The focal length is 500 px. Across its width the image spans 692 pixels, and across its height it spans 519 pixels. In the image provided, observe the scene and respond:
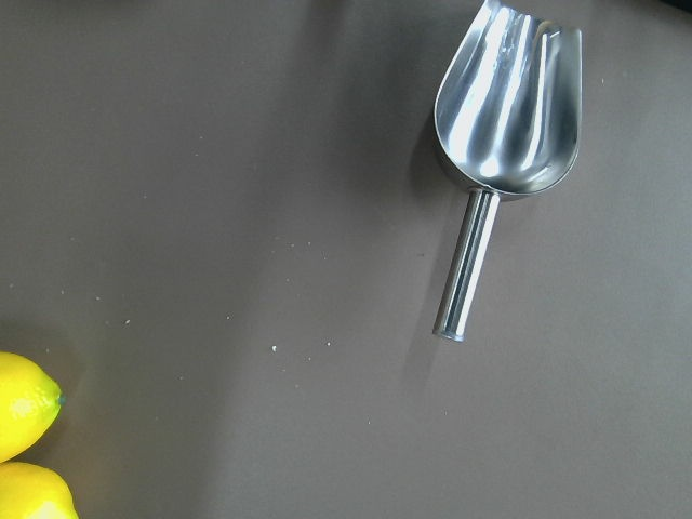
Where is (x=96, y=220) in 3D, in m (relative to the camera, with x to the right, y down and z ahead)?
(-0.165, -0.025, 0.329)

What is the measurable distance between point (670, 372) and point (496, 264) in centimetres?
15.4

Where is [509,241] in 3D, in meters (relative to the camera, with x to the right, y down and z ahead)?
(0.115, -0.012, 0.355)

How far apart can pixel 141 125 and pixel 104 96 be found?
0.030 m

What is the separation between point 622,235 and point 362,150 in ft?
0.651

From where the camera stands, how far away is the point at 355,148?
345 millimetres

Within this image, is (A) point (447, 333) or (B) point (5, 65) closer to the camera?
(A) point (447, 333)

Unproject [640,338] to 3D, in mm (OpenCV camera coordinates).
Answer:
(214, 59, 364)

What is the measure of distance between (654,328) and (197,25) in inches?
15.26

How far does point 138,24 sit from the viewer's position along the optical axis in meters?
0.333

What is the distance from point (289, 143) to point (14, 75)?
18.3 centimetres

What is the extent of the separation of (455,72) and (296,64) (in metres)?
0.107

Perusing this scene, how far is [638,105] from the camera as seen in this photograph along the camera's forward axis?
1.198 ft

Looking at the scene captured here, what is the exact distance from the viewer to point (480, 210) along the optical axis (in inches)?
12.05

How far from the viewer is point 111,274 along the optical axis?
0.330 metres

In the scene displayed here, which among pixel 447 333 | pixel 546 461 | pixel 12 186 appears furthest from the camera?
pixel 546 461

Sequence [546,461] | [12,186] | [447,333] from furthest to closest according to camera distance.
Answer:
[546,461]
[12,186]
[447,333]

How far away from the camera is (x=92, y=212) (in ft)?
1.079

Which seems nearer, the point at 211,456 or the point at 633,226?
the point at 211,456

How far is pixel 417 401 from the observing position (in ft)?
1.143

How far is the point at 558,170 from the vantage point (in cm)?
31.9

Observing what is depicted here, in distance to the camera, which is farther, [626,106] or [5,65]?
[626,106]

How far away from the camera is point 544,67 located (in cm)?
34.1
